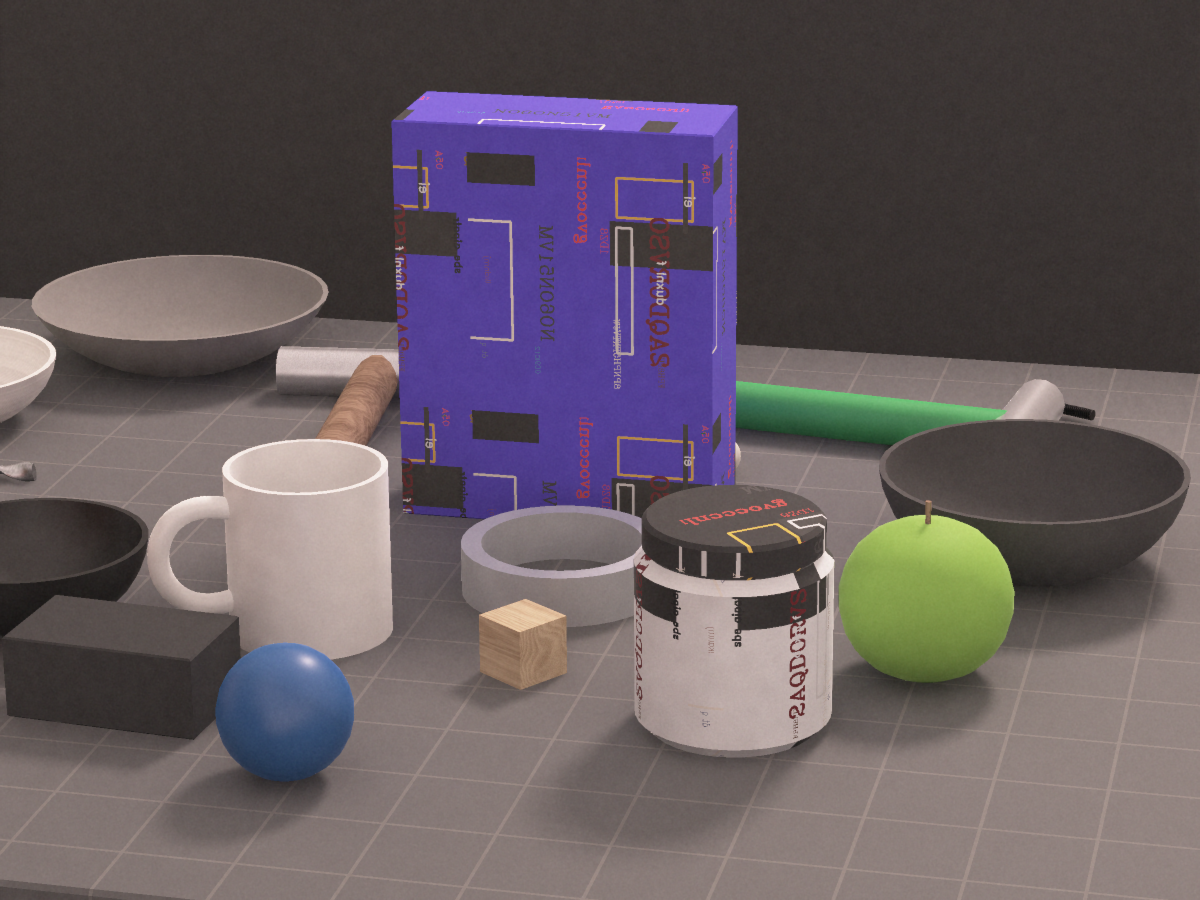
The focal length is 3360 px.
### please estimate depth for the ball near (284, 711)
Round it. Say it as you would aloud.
One hundred thirty-five centimetres

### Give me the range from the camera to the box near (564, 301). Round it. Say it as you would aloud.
One hundred sixty-two centimetres

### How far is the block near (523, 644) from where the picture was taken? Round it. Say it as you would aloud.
One hundred forty-six centimetres

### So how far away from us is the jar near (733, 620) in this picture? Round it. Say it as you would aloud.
One hundred thirty-seven centimetres

